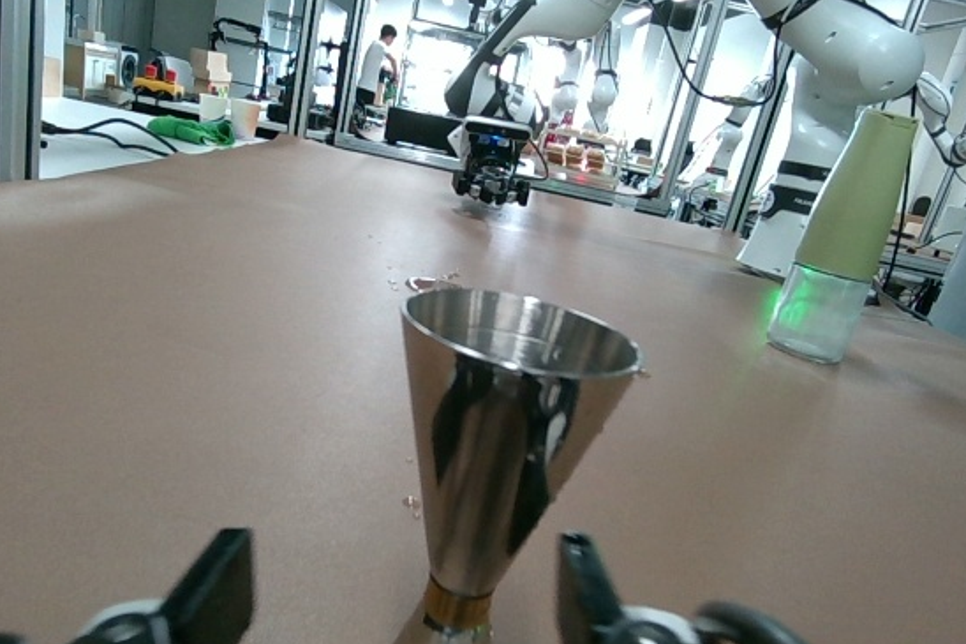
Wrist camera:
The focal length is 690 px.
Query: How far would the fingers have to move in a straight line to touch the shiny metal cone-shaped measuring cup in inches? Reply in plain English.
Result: Distance from the fingertips to the shiny metal cone-shaped measuring cup: 2.9 inches.
